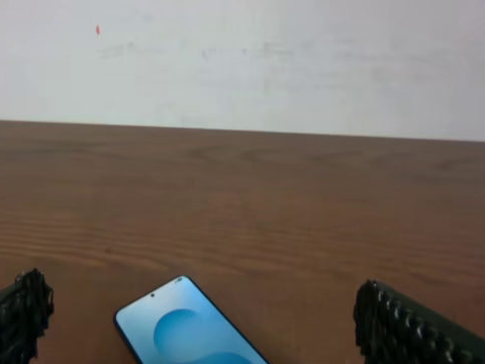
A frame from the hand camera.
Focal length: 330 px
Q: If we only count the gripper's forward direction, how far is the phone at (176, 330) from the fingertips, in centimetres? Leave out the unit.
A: 10.6
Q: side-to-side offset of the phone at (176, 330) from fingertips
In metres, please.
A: left 0.020
